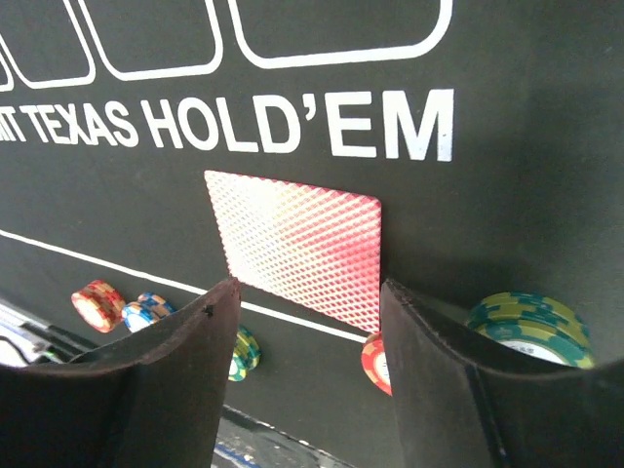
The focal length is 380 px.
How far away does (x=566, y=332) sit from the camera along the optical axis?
4.62 inches

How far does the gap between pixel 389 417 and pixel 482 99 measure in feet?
0.569

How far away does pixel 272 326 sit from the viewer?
0.218 m

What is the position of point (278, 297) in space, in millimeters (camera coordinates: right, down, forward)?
(-18, 31, 200)

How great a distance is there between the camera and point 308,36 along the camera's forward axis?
0.119 meters

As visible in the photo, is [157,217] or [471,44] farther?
[157,217]

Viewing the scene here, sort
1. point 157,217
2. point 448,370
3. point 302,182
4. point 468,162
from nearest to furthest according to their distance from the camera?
1. point 448,370
2. point 468,162
3. point 302,182
4. point 157,217

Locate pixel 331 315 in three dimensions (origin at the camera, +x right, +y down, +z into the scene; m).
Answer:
(0.009, 0.036, 0.179)

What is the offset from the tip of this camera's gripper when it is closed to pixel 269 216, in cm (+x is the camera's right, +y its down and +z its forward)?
(-1.7, -2.9, 1.7)

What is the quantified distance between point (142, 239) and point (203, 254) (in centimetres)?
5.1

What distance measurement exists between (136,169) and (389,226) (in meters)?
0.139

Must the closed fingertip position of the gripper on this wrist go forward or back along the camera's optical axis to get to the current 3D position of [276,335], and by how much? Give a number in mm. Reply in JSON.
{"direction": "forward", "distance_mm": 72}

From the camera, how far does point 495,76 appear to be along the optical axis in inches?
3.96

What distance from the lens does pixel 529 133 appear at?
0.341 feet

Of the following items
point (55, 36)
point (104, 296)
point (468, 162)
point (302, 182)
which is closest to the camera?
point (468, 162)

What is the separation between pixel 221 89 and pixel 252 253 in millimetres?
76

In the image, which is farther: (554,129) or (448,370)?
(554,129)

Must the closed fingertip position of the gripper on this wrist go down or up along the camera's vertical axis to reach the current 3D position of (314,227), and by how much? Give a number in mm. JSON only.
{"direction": "up", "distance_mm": 24}

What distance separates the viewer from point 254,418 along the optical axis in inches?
12.04

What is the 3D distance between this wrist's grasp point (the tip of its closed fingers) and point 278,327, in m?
0.075

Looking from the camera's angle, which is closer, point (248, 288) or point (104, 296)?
point (248, 288)

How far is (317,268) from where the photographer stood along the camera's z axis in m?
0.166

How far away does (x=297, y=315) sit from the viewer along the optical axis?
7.87 inches

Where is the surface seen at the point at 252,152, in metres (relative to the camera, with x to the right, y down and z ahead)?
(-0.025, -0.035, 0.156)

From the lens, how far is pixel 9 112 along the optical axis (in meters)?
0.234

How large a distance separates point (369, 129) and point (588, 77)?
0.059 m

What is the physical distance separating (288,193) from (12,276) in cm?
43.2
